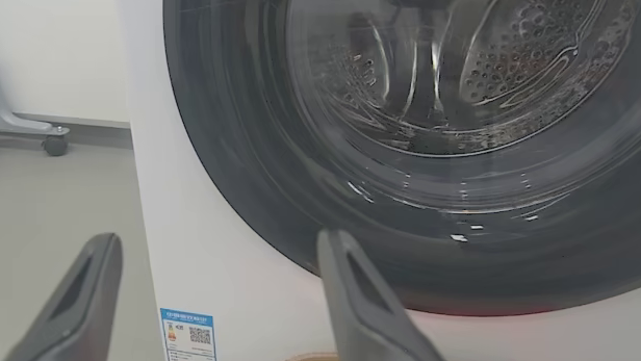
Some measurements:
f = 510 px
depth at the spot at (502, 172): 0.46 metres
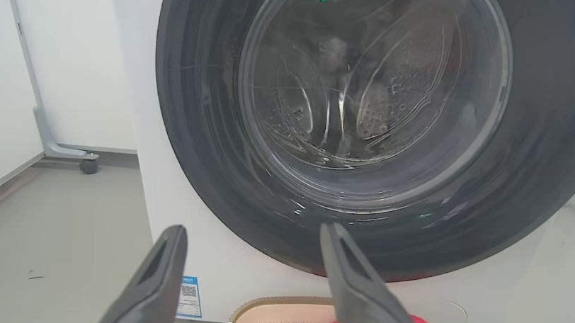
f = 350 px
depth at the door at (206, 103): 0.40 metres
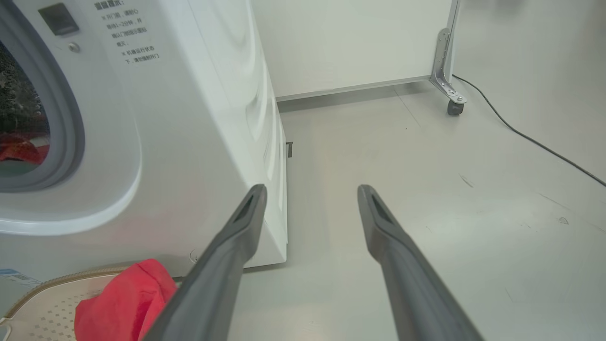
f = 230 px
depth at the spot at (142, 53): 0.18 metres
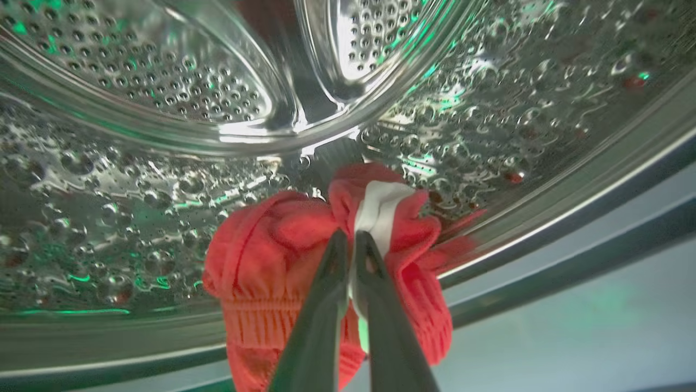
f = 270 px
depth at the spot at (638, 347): 0.37 metres
